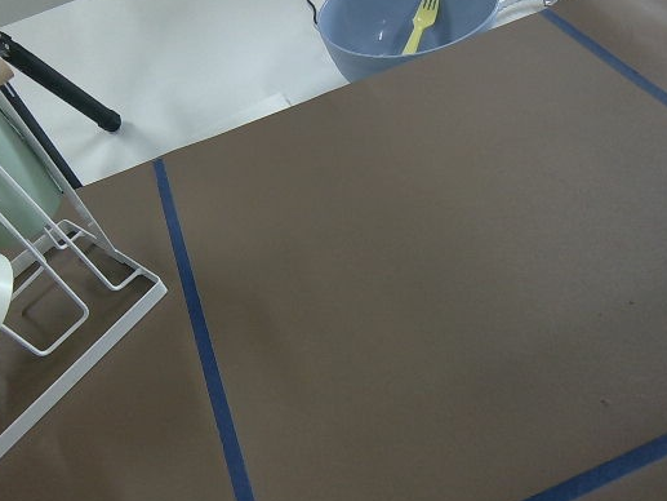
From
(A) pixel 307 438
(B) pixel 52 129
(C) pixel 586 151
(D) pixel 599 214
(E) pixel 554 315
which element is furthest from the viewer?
(B) pixel 52 129

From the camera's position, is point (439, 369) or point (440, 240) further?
point (440, 240)

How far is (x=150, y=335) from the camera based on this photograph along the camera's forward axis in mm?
419

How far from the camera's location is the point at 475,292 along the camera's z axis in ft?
1.295

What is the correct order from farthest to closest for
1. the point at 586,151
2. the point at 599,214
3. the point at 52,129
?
the point at 52,129, the point at 586,151, the point at 599,214

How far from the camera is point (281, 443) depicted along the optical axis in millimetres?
351

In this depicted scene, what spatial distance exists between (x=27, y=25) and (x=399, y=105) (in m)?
0.811

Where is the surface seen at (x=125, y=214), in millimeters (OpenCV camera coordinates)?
(-175, -30, 506)

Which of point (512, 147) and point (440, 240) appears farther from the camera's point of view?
point (512, 147)

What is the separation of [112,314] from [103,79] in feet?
1.810

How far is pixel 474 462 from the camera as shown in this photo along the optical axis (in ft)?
1.062

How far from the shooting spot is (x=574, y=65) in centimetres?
52.5

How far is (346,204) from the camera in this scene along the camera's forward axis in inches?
18.42

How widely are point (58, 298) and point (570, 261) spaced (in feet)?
1.207

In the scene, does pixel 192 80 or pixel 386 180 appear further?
pixel 192 80

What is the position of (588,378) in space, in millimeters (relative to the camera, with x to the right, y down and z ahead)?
(146, 74, 342)

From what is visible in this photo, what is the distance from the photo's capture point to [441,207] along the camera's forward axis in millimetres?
448

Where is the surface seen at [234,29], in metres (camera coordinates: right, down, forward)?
(-0.147, -0.326, 0.892)

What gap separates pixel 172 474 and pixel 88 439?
0.065m

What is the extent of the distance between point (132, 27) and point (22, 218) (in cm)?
67.5

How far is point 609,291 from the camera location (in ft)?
1.235

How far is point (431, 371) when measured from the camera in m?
0.363

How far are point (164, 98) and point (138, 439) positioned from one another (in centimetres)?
54.9
